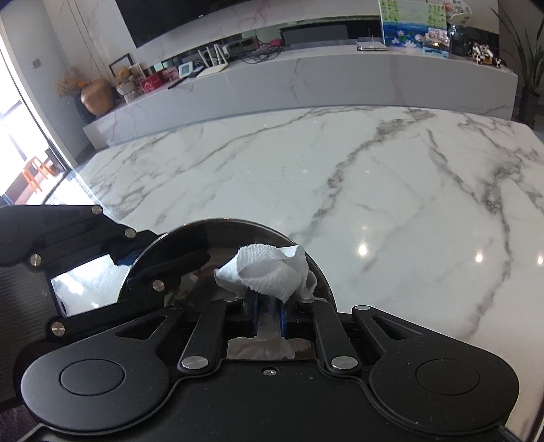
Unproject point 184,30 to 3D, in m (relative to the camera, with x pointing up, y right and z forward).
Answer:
(1.351, -0.583, 1.270)

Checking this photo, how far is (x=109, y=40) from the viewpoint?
1.344 meters

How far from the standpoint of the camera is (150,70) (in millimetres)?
1590

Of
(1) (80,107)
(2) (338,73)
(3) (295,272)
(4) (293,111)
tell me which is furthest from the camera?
(1) (80,107)

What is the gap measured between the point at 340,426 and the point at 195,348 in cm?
4.2

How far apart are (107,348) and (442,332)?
0.703ft

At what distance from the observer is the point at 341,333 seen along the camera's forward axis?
0.071 meters

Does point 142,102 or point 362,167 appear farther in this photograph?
point 142,102

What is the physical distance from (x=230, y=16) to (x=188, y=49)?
1.337 feet

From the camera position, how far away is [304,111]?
0.434m

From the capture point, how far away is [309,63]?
1.119 m

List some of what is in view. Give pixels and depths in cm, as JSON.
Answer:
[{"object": "paper towel", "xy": [269, 269], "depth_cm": 10.8}]

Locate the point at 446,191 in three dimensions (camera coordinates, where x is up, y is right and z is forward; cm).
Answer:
(4.2, 20.2, 24.0)

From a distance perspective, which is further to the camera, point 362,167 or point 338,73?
point 338,73

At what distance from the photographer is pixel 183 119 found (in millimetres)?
1605

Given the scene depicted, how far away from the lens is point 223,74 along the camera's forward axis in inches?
50.37

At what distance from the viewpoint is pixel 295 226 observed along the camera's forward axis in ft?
0.874

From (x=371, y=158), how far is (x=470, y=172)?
0.459 ft
